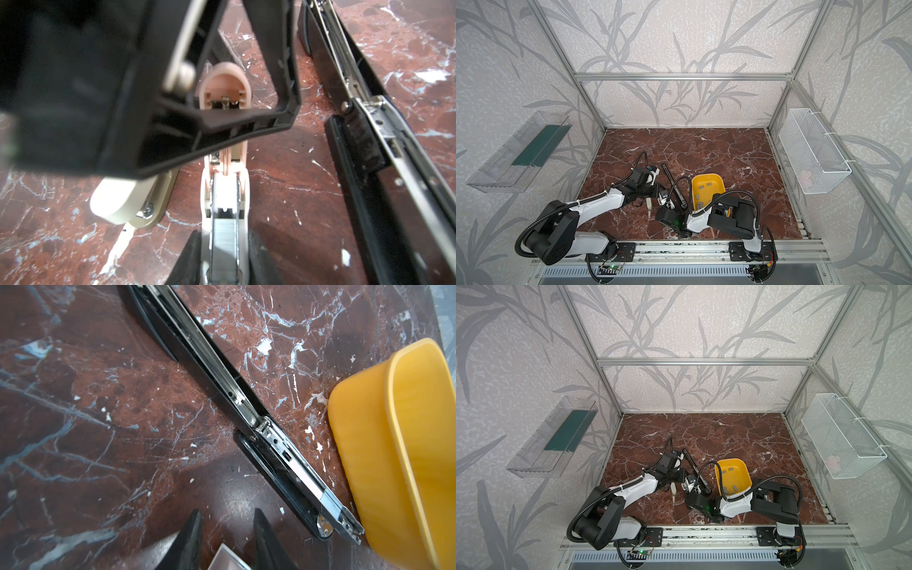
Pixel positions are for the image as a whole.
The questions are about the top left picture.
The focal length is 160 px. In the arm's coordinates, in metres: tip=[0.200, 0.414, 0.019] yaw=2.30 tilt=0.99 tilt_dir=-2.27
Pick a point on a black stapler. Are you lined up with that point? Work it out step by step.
Black stapler: at (365, 152)
Where the gripper would land if lowered straight down: (220, 235)
Error right in the picture ~ 0.087 m
Error up in the picture ~ 0.037 m
Picture right, in the arm's axes = (cos(yaw), sin(yaw)) = (cos(2.30), sin(2.30)) = (-0.666, 0.746)
Picture up, in the arm's axes = (-sin(yaw), cos(yaw)) = (-0.746, -0.666)
Move = error right * picture right + error up * picture up = 0.087 * (-0.666, 0.746) + 0.037 * (-0.746, -0.666) = (-0.086, 0.040) m
New position = tip + move = (0.200, 0.414) + (-0.086, 0.040) = (0.114, 0.454) m
Distance to move = sqrt((-0.086)**2 + 0.040**2) = 0.095 m
Lined up (within 0.02 m)? 0.095 >= 0.02, so no
